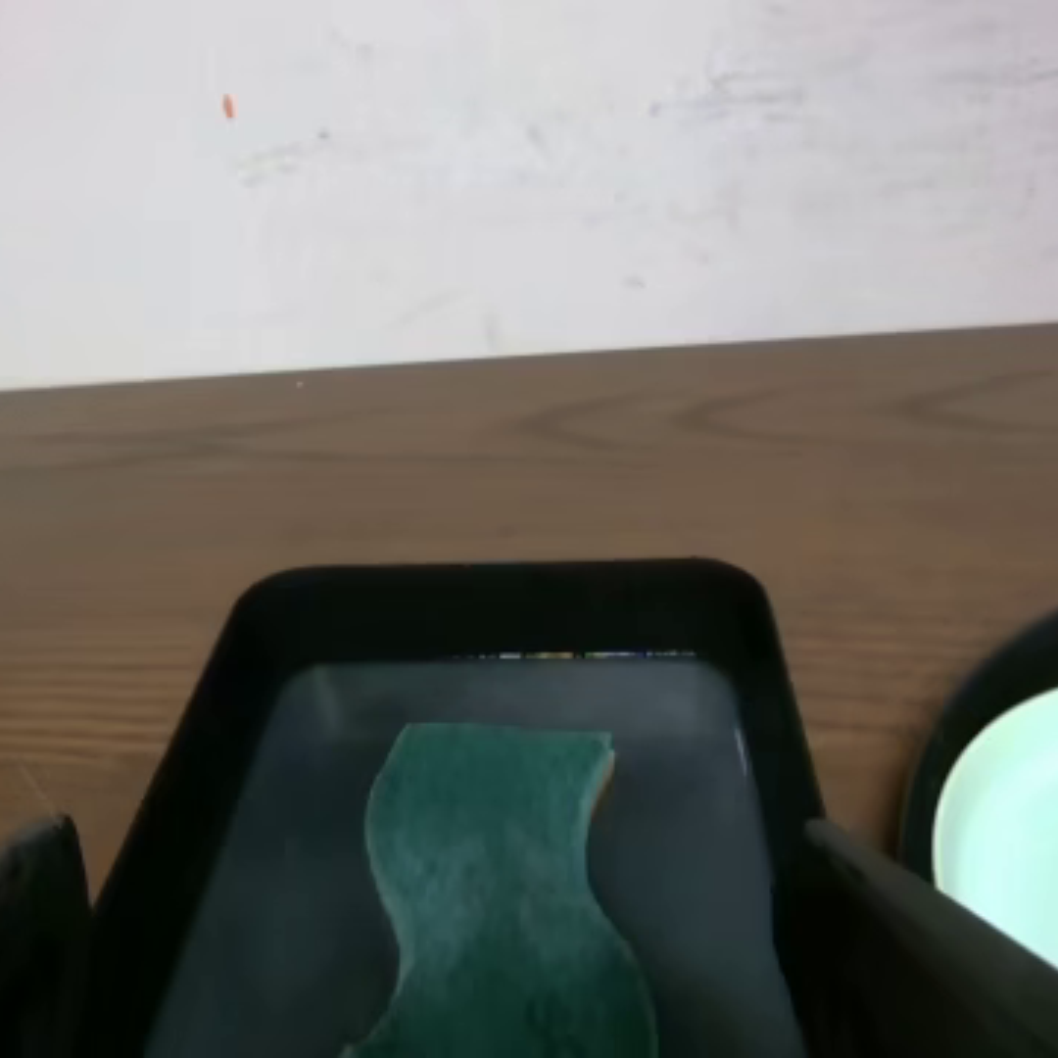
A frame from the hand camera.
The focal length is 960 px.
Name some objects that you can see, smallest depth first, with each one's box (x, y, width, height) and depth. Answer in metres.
- green sponge: [344, 726, 311, 332], 0.263 m
- black rectangular tray: [85, 561, 738, 497], 0.284 m

